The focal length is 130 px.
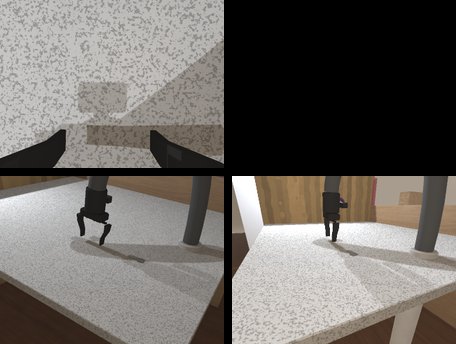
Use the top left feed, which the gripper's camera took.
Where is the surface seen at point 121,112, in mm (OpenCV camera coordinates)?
(11, 33, 149)

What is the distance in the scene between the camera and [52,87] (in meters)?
0.153

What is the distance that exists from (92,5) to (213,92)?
0.169 metres

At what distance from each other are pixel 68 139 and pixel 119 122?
6.3cm

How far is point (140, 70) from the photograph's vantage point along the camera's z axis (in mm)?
149

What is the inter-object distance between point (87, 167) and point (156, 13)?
193 mm

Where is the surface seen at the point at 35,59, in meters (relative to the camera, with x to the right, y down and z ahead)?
(-0.090, -0.028, 0.153)

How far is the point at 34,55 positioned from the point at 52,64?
2.3cm

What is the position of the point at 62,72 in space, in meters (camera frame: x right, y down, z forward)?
(-0.058, -0.013, 0.152)

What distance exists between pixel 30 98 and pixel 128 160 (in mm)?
134

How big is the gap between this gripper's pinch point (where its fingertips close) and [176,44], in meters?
0.129

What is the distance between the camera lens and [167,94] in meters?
0.147

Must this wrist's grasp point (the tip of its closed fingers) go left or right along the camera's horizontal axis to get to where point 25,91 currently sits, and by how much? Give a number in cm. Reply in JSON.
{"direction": "left", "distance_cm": 9.8}

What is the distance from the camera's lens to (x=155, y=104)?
0.485 ft

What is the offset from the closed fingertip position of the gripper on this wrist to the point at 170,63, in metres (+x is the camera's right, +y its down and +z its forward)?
(0.070, -0.082, 0.011)

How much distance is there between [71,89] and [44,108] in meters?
0.038

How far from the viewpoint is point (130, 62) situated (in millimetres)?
149

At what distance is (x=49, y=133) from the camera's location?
0.152 meters

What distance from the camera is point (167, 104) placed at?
0.147 meters

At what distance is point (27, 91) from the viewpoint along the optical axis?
0.504 feet

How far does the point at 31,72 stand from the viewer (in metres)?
0.154
